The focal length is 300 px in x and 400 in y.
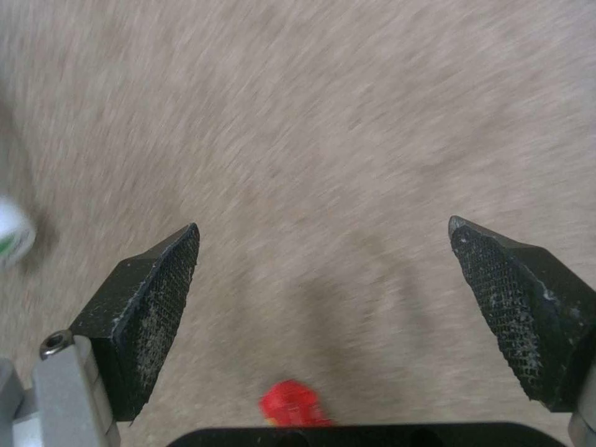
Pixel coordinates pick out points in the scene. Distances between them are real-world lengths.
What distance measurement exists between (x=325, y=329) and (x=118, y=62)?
0.209m

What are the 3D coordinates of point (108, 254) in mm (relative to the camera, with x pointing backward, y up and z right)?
(-217, -18, -138)

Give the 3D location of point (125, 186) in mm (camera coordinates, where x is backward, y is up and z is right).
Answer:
(-219, 20, -127)

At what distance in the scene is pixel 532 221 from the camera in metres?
0.202

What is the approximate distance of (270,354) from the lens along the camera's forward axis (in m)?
0.216

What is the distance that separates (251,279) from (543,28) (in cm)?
23.9

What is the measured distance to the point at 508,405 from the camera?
20.4 cm

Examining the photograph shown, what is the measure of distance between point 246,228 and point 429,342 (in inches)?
5.59

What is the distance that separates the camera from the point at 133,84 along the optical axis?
0.713 feet

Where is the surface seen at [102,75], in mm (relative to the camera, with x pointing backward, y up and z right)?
(-218, 81, -143)

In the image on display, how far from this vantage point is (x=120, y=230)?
218 mm

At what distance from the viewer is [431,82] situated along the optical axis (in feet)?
0.668

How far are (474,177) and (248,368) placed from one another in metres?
0.188

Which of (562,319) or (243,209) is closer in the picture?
(562,319)

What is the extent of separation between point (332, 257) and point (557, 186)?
156mm

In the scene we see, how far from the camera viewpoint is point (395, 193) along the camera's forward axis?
0.208 m

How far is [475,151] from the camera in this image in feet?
0.671

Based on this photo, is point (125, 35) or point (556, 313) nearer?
point (556, 313)

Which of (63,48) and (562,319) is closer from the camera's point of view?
(562,319)

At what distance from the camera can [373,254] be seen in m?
0.211
